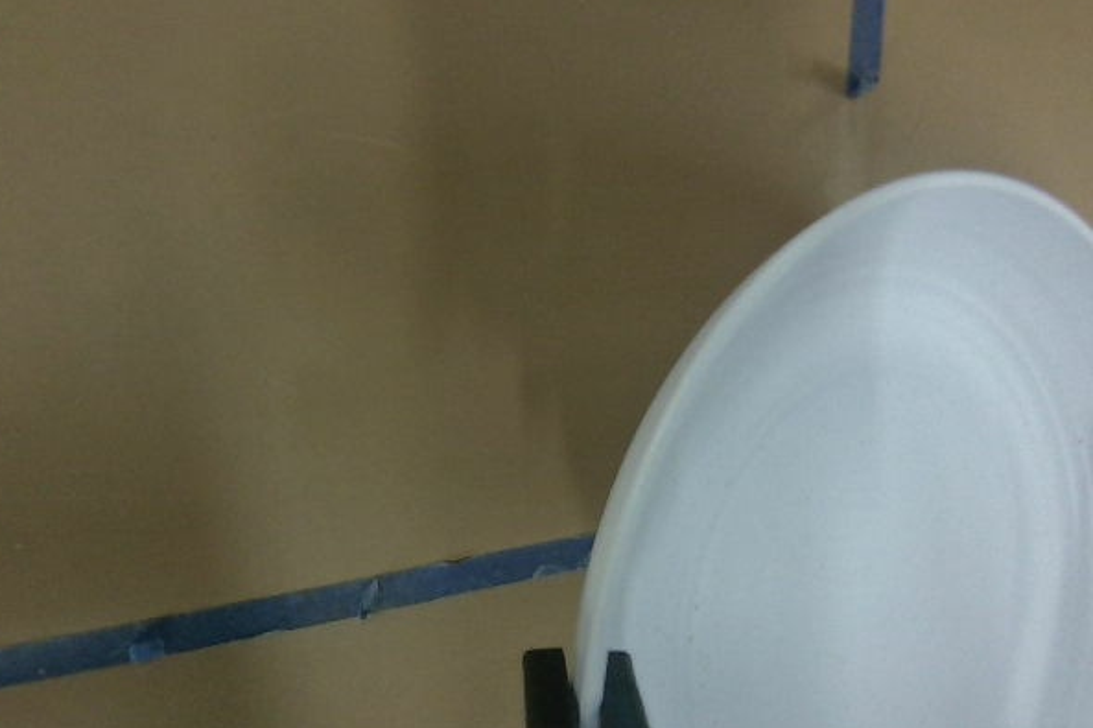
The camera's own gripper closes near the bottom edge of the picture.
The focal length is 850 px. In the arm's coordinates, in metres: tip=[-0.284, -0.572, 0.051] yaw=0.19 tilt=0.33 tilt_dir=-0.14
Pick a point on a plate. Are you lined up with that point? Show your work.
Plate: at (841, 579)
Where the gripper would land: (482, 574)
Offset right in the picture ≈ 0.071 m
Offset up in the picture ≈ 0.008 m
Picture right, in the arm's axes = (cos(yaw), sin(yaw)) = (cos(0.19), sin(0.19)) = (0.982, 0.189)
Picture up, in the arm's axes = (-sin(yaw), cos(yaw)) = (-0.189, 0.982)
Move = offset right · picture right + offset up · picture up = 0.071 · (0.982, 0.189) + 0.008 · (-0.189, 0.982) = (0.068, 0.021) m
New position = tip + move = (-0.284, -0.572) + (0.068, 0.021) = (-0.216, -0.551) m
Distance to move = √(0.068² + 0.021²) = 0.071 m
Lined up (within 0.02 m)? 0.071 ≥ 0.02, so no
